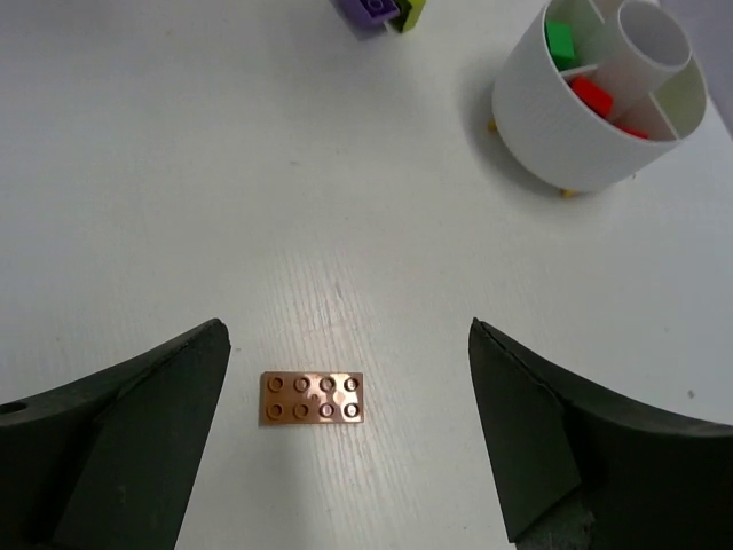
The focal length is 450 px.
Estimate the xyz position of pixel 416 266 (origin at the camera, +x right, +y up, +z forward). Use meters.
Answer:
(0.037, 0.012, 0.339)

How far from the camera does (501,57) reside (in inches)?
17.08

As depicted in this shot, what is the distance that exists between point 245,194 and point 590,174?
0.27 meters

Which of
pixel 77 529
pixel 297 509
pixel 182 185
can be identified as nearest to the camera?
pixel 77 529

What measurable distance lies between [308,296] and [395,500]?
0.471 feet

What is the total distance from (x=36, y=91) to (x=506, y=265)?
36.2cm

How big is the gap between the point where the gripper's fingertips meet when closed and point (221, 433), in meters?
0.16

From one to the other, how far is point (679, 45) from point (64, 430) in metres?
0.42

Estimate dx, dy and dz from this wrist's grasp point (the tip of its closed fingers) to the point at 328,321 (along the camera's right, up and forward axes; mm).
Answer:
(-20, -10, 158)

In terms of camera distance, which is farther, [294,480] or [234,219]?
[234,219]

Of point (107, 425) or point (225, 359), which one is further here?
point (225, 359)

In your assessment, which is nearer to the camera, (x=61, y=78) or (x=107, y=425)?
(x=107, y=425)

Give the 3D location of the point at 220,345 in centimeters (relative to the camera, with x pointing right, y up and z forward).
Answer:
(-4.7, -2.1, 14.5)

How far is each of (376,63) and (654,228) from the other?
29.9cm

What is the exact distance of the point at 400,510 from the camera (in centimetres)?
28.2

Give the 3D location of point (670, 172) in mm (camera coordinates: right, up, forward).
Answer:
(307, 111, 449)

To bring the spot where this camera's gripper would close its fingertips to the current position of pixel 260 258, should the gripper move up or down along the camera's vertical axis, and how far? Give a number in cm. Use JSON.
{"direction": "up", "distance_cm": 3.3}

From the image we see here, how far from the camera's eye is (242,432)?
27.2 centimetres

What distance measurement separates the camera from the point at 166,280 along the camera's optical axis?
0.29 meters

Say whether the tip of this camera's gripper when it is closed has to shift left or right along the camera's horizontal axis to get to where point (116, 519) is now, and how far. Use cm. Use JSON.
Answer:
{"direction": "left", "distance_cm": 4.2}

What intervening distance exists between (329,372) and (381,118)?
0.21 metres

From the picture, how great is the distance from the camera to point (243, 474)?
0.27m

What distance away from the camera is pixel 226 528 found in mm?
254

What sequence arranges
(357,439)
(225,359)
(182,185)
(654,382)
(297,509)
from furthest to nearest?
(654,382), (182,185), (357,439), (297,509), (225,359)

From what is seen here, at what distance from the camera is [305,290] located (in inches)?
12.19

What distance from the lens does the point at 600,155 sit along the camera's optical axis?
0.33 metres

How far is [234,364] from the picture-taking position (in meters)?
0.28
